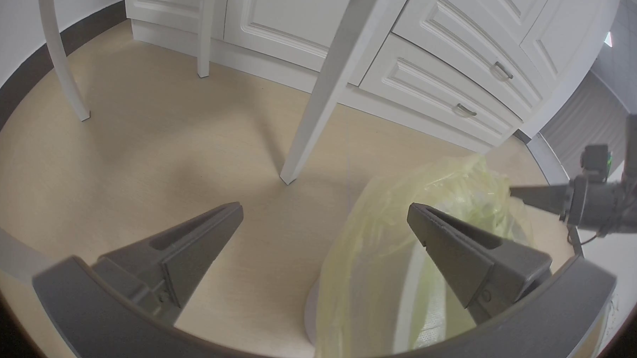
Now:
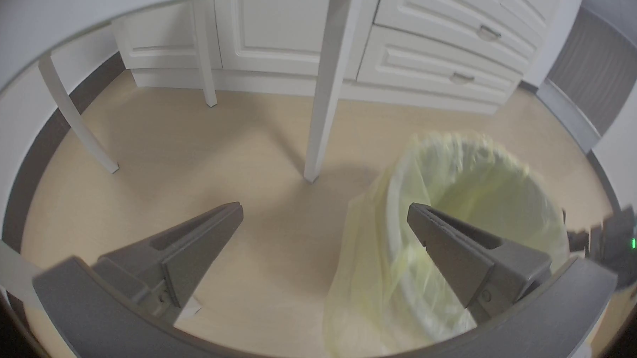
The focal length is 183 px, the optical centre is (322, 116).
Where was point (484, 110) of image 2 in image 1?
[476, 147]
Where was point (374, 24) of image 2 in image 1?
[391, 32]
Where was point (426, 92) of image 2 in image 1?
[426, 116]
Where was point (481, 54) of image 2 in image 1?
[489, 91]
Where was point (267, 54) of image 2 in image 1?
[273, 37]
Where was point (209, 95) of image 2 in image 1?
[201, 65]
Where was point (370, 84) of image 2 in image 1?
[372, 94]
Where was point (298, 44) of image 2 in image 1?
[307, 34]
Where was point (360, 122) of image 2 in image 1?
[352, 131]
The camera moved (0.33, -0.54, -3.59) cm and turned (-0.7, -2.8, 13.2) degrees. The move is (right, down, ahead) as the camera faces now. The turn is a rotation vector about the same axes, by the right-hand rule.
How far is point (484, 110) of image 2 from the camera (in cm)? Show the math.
Same point in image 1: (476, 147)
Lens distortion: too large to triangulate
Estimated depth ≈ 69.8 cm
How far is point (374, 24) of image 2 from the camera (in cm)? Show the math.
Same point in image 1: (391, 32)
Lens distortion: too large to triangulate
Estimated depth ≈ 43.7 cm
